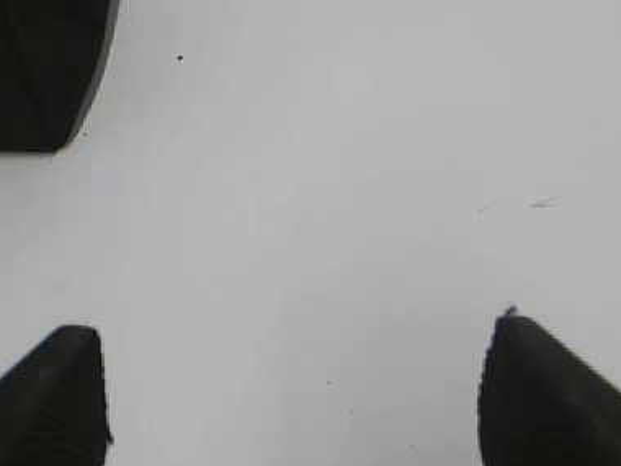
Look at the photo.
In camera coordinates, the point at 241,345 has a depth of 36.0 cm.
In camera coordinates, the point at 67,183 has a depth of 41.0 cm.
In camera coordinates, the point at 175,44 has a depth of 46.2 cm.
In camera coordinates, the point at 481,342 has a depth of 35.9 cm.
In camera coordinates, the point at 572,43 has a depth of 45.7 cm.
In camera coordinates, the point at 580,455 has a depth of 8.8 cm.
